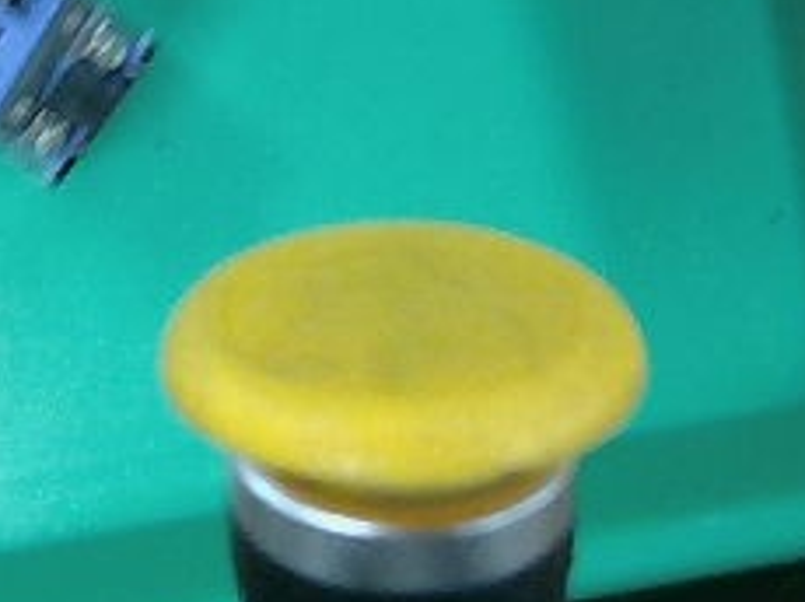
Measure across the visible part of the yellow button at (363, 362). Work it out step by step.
True span ≈ 4.2 cm
Endpoints: (166, 362), (645, 362)
Span in the image = 645 - 166 = 479 px
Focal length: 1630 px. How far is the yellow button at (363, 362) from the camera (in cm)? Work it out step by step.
Distance = focal length × true span / span in the image = 1630 × 4.2 / 479 = 14.3 cm
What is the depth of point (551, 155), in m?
0.30
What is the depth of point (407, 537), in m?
0.13
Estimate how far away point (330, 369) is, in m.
0.14
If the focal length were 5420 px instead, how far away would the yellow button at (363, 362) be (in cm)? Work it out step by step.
Distance = focal length × true span / span in the image = 5420 × 4.2 / 479 = 47.5 cm
